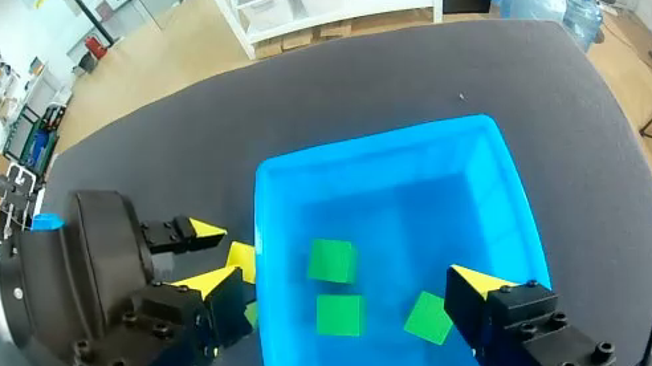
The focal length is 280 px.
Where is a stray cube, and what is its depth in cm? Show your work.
Pixel: (333, 261)
Opposite edges: (310, 257), (355, 264)
Size in the image = √((355 − 310)² + (264 − 257)²) = 46 px
Physical size ≈ 3.2 cm
Distance = focal length × physical size / size in the image = 280 × 3.2 / 46 = 19.5 cm
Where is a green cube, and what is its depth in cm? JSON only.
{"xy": [430, 321], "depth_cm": 15.8}
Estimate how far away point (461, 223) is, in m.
0.21
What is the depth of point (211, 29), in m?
1.86
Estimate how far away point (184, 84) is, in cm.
159.8
